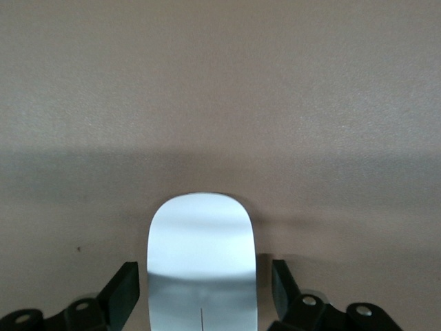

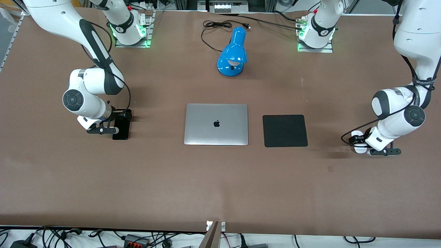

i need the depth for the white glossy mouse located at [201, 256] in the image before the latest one 14.0 cm
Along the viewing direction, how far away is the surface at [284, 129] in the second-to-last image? 14.8 cm
